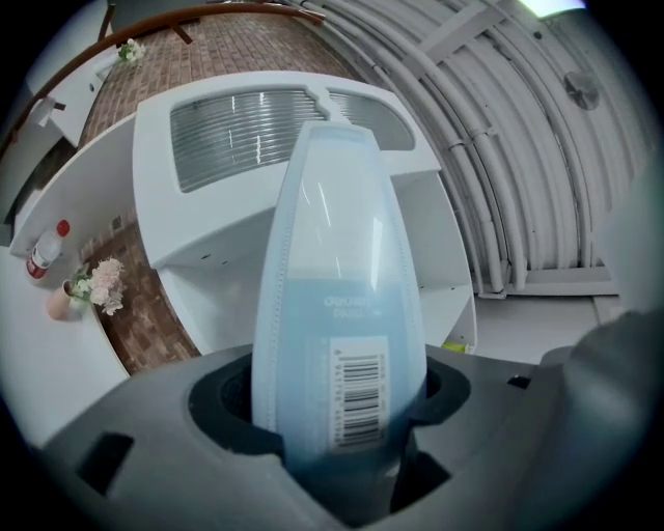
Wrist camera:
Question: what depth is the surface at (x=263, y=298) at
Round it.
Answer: approx. 7 cm

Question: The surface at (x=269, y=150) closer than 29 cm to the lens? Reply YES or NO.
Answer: YES

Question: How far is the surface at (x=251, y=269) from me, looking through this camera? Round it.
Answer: approx. 37 cm

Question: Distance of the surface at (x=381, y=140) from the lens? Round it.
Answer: approx. 25 cm

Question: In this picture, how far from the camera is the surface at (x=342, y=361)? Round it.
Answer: approx. 6 cm

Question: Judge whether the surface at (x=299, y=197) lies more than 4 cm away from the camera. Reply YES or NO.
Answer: YES

